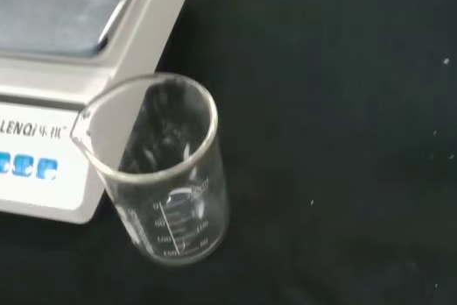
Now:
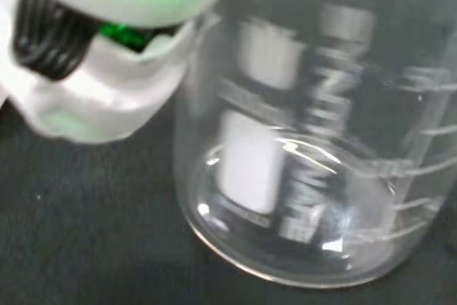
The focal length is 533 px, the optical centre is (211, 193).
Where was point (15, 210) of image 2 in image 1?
[99, 262]
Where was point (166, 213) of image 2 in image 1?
[158, 267]
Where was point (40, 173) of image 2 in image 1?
[110, 243]
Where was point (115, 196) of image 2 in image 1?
[139, 257]
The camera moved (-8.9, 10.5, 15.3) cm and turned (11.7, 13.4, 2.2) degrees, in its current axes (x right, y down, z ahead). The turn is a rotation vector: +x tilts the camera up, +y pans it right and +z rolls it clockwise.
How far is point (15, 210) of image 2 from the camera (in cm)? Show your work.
Same point in image 1: (99, 262)
Lens distortion: small
With the camera's turn undone = (99, 262) rotated by (-11.7, -13.4, -2.2) degrees = (-46, 396)
Shift in y = 396 - 210 = 186 px
Pixels from centre = 396 - 193 = 203 px
Depth = (focal length * move down - pixels from centre * move ahead) / shift = (533 * 10.5 - 203 * 15.3) / 186 = (5596.5 - 3105.9) / 186 = 2490.6 / 186 = 13.4 cm
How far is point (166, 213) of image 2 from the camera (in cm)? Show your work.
Same point in image 1: (158, 267)
Lens distortion: small
With the camera's turn undone = (158, 267) rotated by (-11.7, -13.4, -2.2) degrees = (25, 396)
Shift in y = 396 - 213 = 183 px
Pixels from centre = 396 - 193 = 203 px
Depth = (focal length * move down - pixels from centre * move ahead) / shift = (533 * 10.5 - 203 * 15.3) / 183 = (5596.5 - 3105.9) / 183 = 2490.6 / 183 = 13.6 cm
